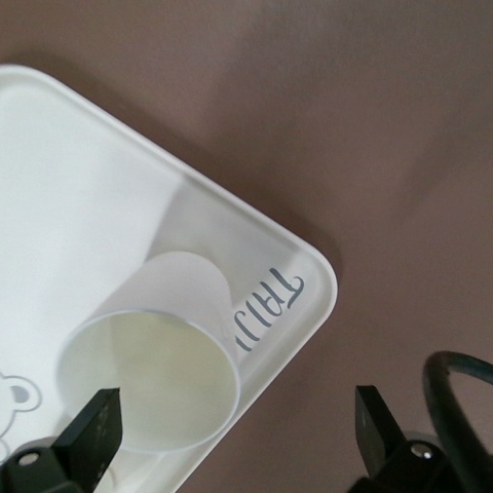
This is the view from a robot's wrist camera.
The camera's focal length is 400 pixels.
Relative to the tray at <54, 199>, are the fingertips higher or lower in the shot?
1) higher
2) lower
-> 2
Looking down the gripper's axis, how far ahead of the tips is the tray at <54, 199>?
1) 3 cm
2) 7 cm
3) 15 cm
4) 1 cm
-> 2
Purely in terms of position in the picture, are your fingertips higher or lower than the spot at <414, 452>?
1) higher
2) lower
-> 1
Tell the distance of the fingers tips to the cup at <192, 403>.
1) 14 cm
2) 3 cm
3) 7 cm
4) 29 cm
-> 2
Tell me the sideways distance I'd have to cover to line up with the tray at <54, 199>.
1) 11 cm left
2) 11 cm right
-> 1
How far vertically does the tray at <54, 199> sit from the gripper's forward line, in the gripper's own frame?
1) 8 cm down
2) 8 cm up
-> 2
